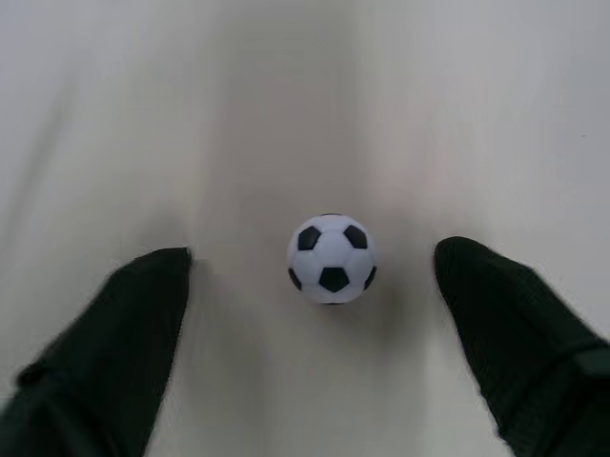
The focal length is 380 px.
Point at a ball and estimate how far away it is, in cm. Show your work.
Pixel: (331, 248)
Edge pixels: (332, 214), (332, 303)
Apparent size = 303 - 214 = 89 px
Physical size ≈ 2.0 cm
Distance = focal length * physical size / apparent size = 380 * 2.0 / 89 = 8.5 cm
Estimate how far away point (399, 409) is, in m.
0.09
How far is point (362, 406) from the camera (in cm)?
9.0
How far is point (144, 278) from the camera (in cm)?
7.6
